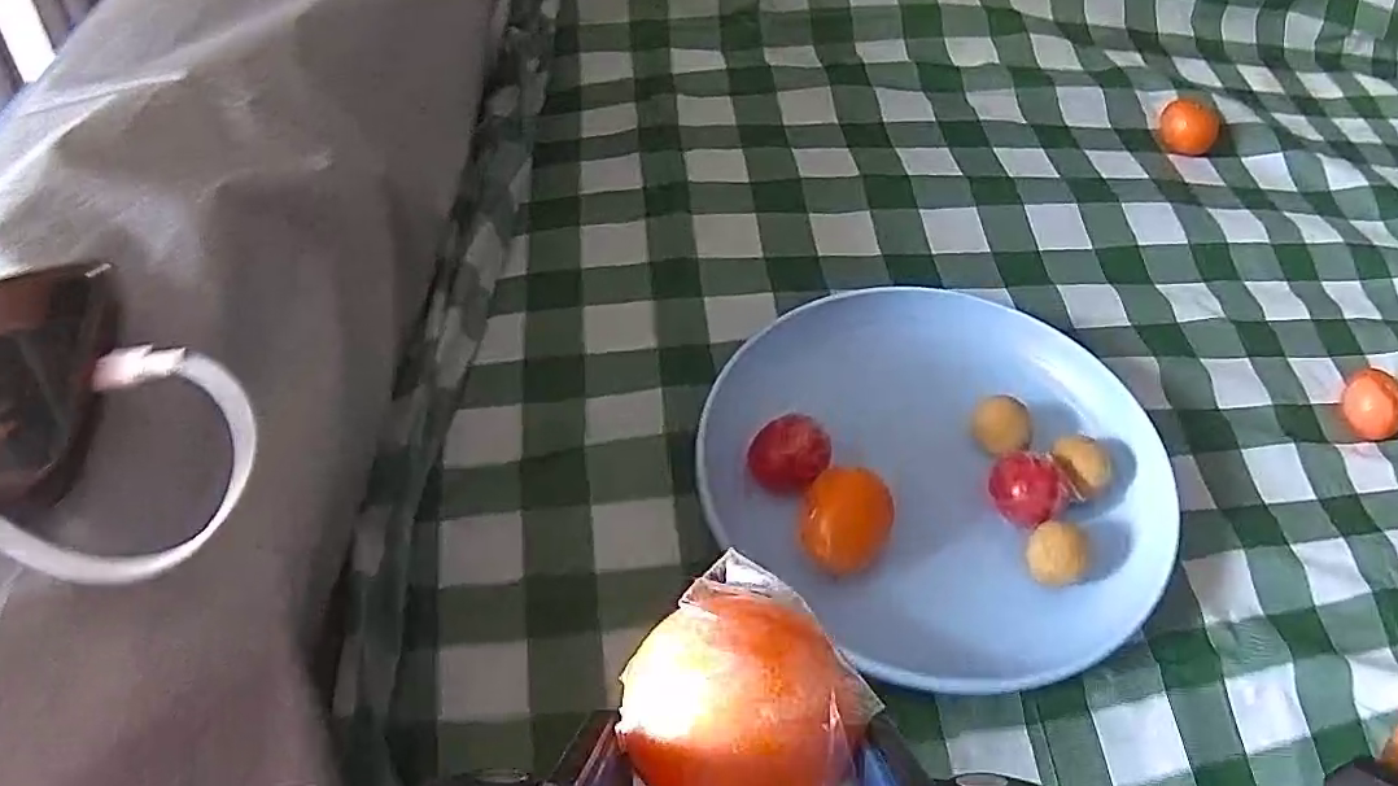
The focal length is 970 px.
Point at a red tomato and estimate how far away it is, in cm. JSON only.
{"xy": [790, 448], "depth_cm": 37.6}
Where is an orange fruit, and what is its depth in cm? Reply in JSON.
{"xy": [848, 506], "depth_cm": 35.5}
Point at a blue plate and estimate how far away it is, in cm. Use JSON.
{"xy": [891, 365], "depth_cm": 42.5}
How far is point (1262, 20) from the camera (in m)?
0.61
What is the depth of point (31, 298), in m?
0.21
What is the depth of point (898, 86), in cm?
56.5
